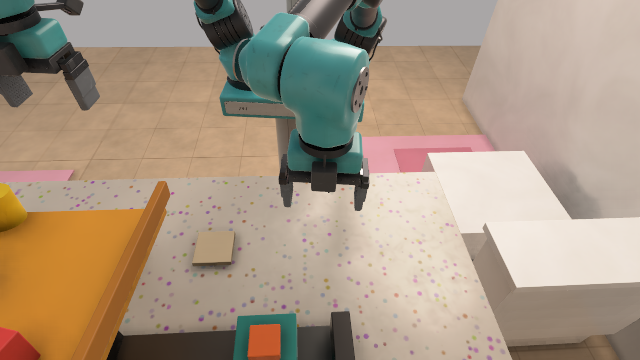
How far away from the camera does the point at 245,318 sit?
1.756 ft

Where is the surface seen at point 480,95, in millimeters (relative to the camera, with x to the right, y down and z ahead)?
(1096, -577, 2398)

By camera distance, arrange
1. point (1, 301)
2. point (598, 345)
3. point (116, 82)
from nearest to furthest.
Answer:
point (1, 301)
point (598, 345)
point (116, 82)

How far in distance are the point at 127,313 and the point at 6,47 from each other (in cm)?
44.3

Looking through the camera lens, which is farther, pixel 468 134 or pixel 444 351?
pixel 468 134

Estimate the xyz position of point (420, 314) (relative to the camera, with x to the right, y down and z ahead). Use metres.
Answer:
(0.181, 0.242, 0.631)

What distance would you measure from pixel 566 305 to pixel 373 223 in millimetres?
791

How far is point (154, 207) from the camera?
0.470m

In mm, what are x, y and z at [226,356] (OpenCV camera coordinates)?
(-149, 281, 560)

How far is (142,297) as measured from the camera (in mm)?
641

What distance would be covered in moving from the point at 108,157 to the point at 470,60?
2.948 meters

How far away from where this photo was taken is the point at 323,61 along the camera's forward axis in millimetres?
349

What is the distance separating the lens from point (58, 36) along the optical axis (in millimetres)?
462

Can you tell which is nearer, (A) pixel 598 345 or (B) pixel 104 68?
(A) pixel 598 345

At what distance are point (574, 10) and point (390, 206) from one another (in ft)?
4.875

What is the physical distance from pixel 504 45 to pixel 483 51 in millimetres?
245

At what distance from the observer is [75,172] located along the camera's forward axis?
2042 millimetres

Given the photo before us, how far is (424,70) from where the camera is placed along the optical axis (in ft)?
9.747

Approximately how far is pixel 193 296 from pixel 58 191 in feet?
1.482

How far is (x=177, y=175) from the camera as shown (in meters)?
2.043

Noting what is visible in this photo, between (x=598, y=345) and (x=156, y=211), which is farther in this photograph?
(x=598, y=345)

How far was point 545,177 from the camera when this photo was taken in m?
1.783

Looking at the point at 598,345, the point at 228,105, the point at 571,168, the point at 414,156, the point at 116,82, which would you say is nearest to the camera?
the point at 228,105
